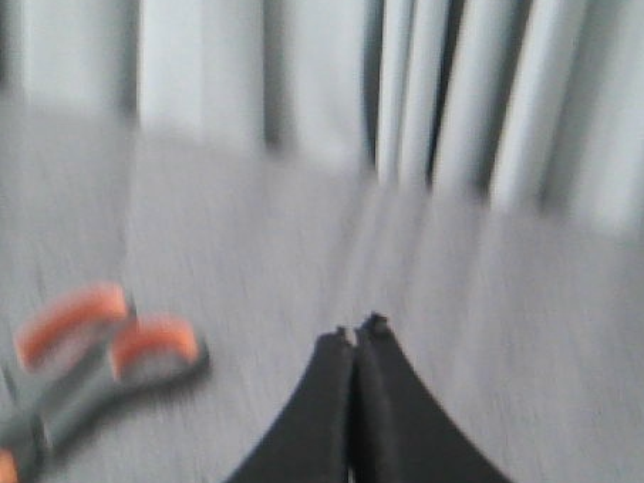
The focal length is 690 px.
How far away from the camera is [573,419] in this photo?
33.0 centimetres

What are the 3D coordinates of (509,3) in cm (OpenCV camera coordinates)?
(17.9, -22.6, 64.3)

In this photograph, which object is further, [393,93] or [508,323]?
[393,93]

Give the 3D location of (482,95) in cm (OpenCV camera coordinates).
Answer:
(15.9, -14.4, 67.6)

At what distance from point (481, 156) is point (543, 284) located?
10.27 inches

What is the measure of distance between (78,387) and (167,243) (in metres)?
0.162

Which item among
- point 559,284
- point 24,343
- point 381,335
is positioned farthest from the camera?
point 559,284

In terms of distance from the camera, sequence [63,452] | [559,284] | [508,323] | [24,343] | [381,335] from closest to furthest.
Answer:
1. [381,335]
2. [63,452]
3. [24,343]
4. [508,323]
5. [559,284]

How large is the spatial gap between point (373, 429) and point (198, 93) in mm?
638

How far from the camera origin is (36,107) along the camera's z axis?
66.1 cm

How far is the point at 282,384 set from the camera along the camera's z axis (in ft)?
1.051

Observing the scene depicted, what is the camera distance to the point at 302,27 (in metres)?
0.693

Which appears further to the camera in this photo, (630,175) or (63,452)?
(630,175)

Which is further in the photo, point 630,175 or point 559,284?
point 630,175

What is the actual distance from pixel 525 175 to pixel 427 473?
0.652 m

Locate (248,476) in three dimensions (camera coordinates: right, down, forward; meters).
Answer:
(-0.008, 0.024, 0.075)

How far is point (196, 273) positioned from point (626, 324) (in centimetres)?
26.6

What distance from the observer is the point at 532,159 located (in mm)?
683

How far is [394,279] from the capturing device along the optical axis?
1.443ft

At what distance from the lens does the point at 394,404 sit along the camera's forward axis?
0.289 ft

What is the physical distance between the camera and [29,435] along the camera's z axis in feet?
0.854

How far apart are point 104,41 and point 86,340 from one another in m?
0.467

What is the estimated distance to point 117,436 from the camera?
0.276 metres
